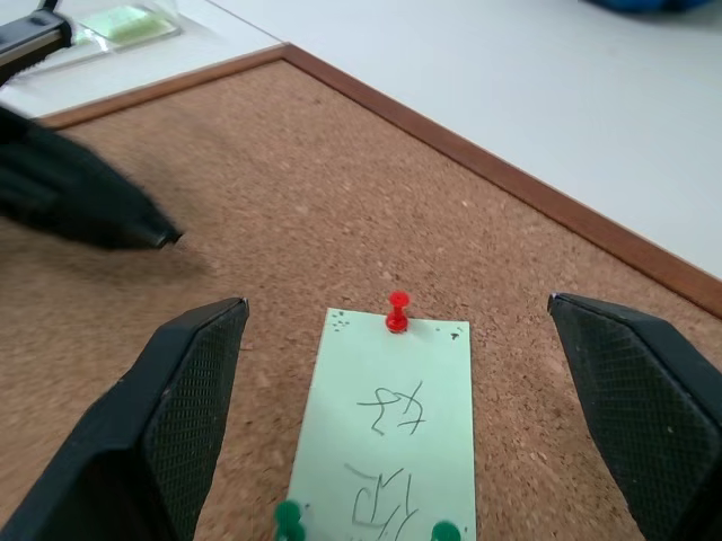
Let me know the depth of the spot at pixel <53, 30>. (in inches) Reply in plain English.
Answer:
The spot at pixel <53, 30> lies at roughly 6.1 inches from the camera.
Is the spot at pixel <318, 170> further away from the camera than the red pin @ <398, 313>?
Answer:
yes
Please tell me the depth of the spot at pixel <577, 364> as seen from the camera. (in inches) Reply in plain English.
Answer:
The distance from the camera to the spot at pixel <577, 364> is 3.6 inches.
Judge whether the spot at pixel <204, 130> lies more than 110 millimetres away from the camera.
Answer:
yes
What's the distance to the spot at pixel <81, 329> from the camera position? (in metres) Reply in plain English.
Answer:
From the lens, the spot at pixel <81, 329> is about 0.155 metres away.
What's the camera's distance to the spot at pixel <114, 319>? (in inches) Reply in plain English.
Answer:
Measured from the camera, the spot at pixel <114, 319> is 6.2 inches away.
